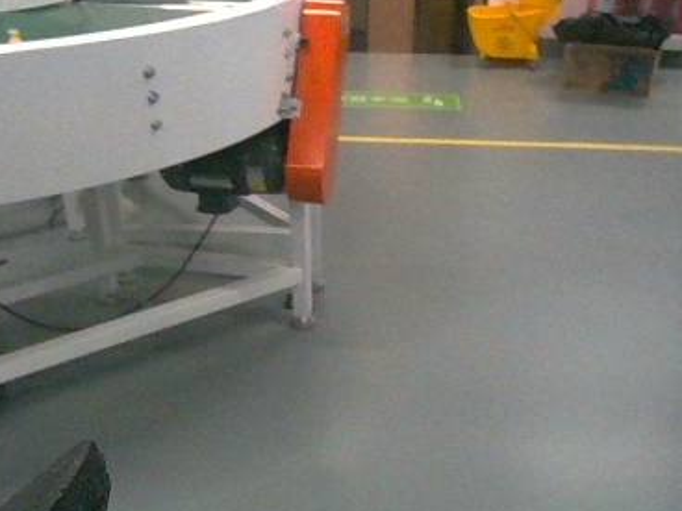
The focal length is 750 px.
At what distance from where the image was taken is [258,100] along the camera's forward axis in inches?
58.30

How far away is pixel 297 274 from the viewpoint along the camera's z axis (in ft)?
6.199

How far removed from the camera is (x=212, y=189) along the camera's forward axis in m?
1.675

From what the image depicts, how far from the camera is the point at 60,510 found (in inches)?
3.24

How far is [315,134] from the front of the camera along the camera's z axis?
1.583 m

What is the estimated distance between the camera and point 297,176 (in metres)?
1.586

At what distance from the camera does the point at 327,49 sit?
1.580 metres

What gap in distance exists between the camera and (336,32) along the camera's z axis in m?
1.580

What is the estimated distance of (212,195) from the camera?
1.702 metres
